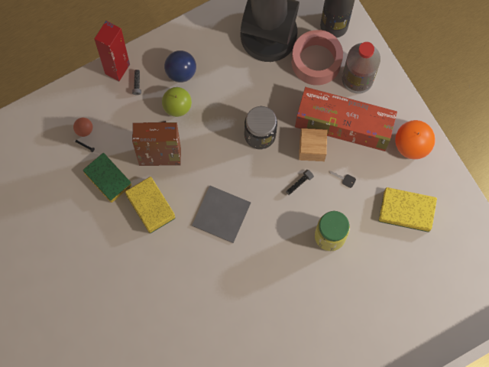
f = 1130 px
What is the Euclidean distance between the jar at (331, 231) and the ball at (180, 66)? 46 centimeters
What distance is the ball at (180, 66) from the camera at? 231 centimeters
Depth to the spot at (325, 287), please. 226 centimeters
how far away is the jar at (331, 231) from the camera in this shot 219 centimeters
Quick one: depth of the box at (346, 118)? 228 centimeters
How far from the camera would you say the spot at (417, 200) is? 228 centimeters
